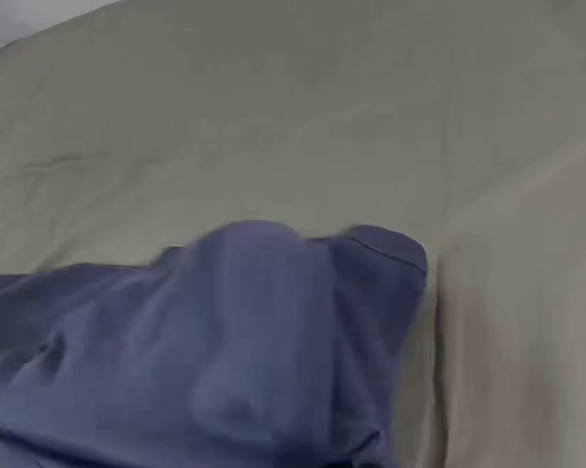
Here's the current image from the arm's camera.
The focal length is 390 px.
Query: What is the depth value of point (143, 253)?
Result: 280 millimetres
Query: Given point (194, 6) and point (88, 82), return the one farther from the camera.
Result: point (194, 6)
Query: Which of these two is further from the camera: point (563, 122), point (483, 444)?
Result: point (563, 122)
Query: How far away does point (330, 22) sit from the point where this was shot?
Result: 471 millimetres
